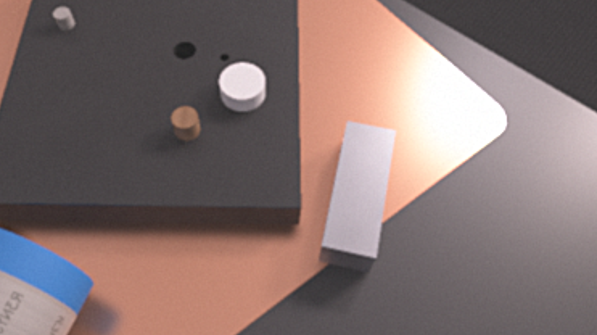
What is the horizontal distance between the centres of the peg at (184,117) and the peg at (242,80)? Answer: around 3.7 cm
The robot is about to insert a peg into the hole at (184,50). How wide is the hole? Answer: around 1.3 cm
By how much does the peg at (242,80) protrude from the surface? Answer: around 1.1 cm
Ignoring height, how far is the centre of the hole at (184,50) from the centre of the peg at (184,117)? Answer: around 5.4 cm
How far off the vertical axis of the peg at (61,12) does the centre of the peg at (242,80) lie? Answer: around 11.4 cm
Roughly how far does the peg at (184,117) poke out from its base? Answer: around 1.2 cm
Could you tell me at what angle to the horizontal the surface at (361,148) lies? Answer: around 0°
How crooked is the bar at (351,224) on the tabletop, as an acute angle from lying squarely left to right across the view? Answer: around 78°
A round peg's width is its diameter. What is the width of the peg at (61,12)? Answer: around 0.9 cm
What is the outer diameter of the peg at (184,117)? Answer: around 1.3 cm
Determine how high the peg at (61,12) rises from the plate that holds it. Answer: around 0.9 cm
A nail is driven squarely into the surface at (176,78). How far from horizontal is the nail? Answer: around 90°
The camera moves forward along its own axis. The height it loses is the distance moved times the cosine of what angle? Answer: around 29°
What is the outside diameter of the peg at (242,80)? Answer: around 2.4 cm
